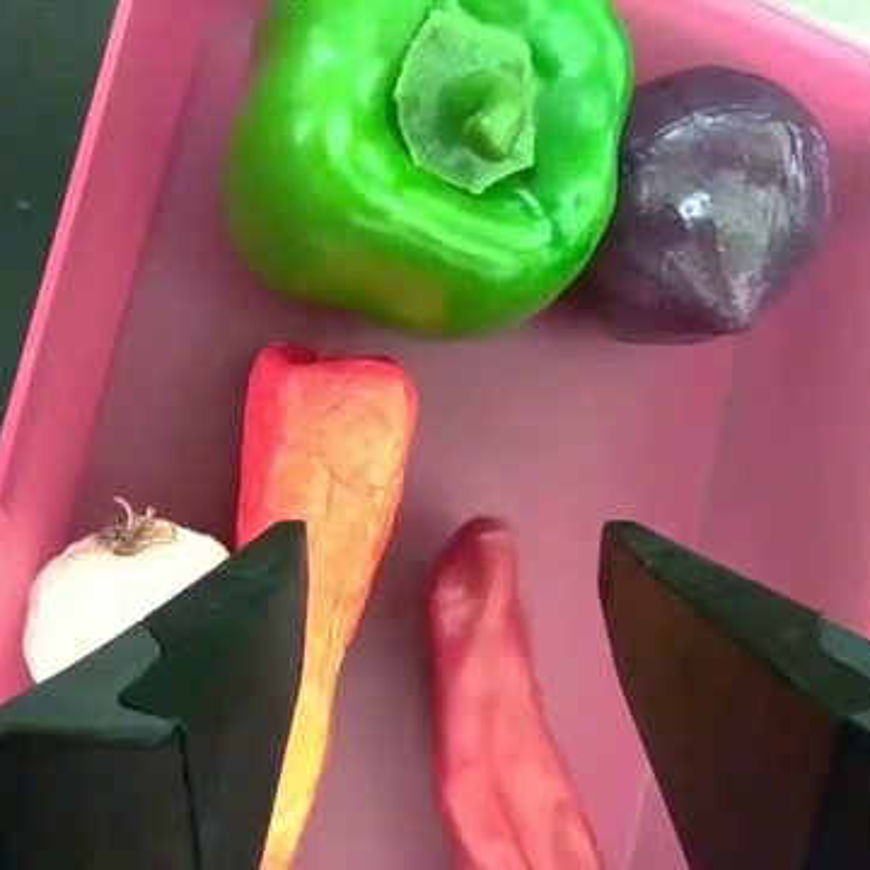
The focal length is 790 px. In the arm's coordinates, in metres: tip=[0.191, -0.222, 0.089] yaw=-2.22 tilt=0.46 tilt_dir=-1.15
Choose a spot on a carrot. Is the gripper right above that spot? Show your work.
Carrot: at (332, 409)
Spot straight below the gripper: (380, 530)
Gap right in the picture ~ -0.012 m
Gap up in the picture ~ 0.025 m
Picture right, in the arm's axes = (cos(yaw), sin(yaw)) = (cos(-2.22), sin(-2.22)) = (-0.605, -0.797)
Picture up, in the arm's axes = (-sin(yaw), cos(yaw)) = (0.797, -0.605)
Move = gap right * picture right + gap up * picture up = -0.012 * (-0.605, -0.797) + 0.025 * (0.797, -0.605) = (0.027, -0.006) m
Goal = tip + move = (0.191, -0.222) + (0.027, -0.006) = (0.218, -0.228) m
Length of the move = sqrt(0.027**2 + (-0.006)**2) = 0.028 m
Lined up (within 0.02 m)? 0.028 >= 0.02, so no
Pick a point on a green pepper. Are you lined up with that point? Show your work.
Green pepper: at (421, 165)
Spot straight below the gripper: (380, 530)
Gap right in the picture ~ -0.003 m
Gap up in the picture ~ 0.065 m
Picture right, in the arm's axes = (cos(yaw), sin(yaw)) = (cos(-2.22), sin(-2.22)) = (-0.605, -0.797)
Picture up, in the arm's axes = (-sin(yaw), cos(yaw)) = (0.797, -0.605)
Move = gap right * picture right + gap up * picture up = -0.003 * (-0.605, -0.797) + 0.065 * (0.797, -0.605) = (0.054, -0.037) m
Goal = tip + move = (0.191, -0.222) + (0.054, -0.037) = (0.245, -0.259) m
Length of the move = sqrt(0.054**2 + (-0.037)**2) = 0.065 m
Lined up (within 0.02 m)? 0.065 >= 0.02, so no
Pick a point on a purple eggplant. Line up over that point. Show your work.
Purple eggplant: at (718, 228)
Spot straight below the gripper: (380, 530)
Gap right in the picture ~ 0.069 m
Gap up in the picture ~ 0.065 m
Picture right, in the arm's axes = (cos(yaw), sin(yaw)) = (cos(-2.22), sin(-2.22)) = (-0.605, -0.797)
Picture up, in the arm's axes = (-sin(yaw), cos(yaw)) = (0.797, -0.605)
Move = gap right * picture right + gap up * picture up = 0.069 * (-0.605, -0.797) + 0.065 * (0.797, -0.605) = (0.010, -0.094) m
Goal = tip + move = (0.191, -0.222) + (0.010, -0.094) = (0.201, -0.316) m
Length of the move = sqrt(0.010**2 + (-0.094)**2) = 0.095 m
Already lined up (within 0.02 m)? 0.095 >= 0.02, so no
